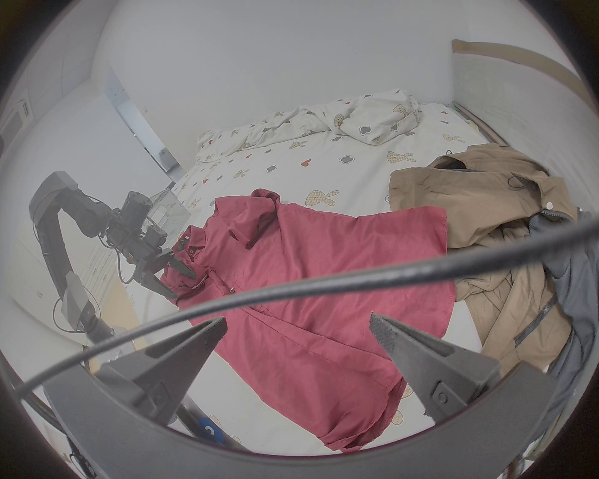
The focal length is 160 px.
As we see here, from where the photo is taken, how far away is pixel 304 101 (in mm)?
846

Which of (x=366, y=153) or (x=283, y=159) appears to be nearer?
(x=366, y=153)

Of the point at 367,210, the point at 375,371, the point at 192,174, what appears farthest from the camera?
the point at 192,174

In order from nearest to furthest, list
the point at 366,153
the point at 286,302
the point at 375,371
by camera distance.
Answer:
the point at 375,371, the point at 286,302, the point at 366,153

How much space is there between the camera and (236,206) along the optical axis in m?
0.413

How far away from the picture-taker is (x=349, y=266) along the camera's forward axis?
24.7 centimetres

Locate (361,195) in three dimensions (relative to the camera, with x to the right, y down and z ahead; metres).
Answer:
(0.142, -0.104, 0.346)

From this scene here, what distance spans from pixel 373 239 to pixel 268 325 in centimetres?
21.8

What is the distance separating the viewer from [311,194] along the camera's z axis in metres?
0.406

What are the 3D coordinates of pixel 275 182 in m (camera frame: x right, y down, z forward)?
(-0.074, -0.189, 0.506)

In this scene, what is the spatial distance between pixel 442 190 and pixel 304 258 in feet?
0.934

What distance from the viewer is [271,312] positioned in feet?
0.816

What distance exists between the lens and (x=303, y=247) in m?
0.305

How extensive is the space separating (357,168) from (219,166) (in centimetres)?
82.6

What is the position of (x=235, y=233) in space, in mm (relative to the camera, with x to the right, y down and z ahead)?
(-142, -16, 351)

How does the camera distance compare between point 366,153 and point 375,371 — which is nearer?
point 375,371

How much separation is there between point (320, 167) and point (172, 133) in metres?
2.184

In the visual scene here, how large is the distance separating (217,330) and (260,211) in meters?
0.279

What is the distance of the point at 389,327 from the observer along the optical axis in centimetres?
7.4

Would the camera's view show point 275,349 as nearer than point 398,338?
No

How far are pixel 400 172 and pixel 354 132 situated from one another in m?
0.324

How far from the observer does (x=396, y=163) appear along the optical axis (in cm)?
37.2

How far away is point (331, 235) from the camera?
0.297m
